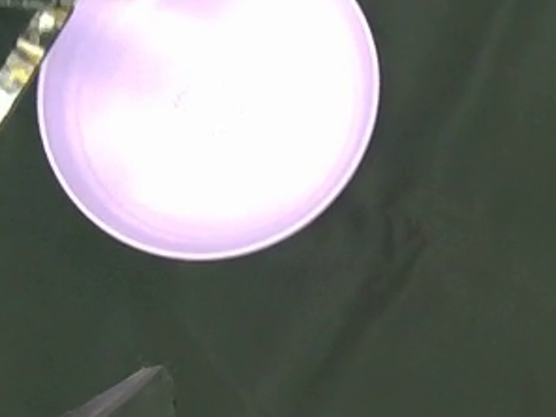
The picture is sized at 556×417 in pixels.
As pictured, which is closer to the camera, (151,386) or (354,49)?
(151,386)

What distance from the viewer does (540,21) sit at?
1.431 feet

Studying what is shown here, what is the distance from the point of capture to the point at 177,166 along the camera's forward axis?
45.5 cm

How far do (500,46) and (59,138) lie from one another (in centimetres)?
26.6

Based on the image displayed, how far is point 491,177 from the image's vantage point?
0.420 m

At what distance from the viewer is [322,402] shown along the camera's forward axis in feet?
1.341

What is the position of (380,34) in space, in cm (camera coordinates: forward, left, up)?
(45.3, -6.3, 10.4)

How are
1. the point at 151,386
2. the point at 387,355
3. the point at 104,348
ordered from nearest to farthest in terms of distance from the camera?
the point at 151,386 < the point at 387,355 < the point at 104,348

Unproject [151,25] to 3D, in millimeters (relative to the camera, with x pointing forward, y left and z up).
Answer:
(474, 75, 110)

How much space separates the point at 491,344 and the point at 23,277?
0.281 meters

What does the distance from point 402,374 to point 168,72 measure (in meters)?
0.231

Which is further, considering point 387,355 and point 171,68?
point 171,68

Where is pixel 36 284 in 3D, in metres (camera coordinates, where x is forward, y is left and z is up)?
(0.457, 0.143, -0.047)

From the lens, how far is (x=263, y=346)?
16.63 inches

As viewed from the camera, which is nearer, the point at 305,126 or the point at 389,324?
the point at 389,324

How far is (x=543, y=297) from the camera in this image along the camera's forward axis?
1.308 ft

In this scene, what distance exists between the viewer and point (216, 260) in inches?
17.31

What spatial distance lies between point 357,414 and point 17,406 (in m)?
0.201

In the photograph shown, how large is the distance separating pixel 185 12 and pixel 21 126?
4.85 inches

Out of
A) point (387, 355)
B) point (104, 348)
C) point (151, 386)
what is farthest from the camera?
point (104, 348)

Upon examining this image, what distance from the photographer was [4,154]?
0.481 m

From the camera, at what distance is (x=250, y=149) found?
1.475 feet

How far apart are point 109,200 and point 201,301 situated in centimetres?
8.0
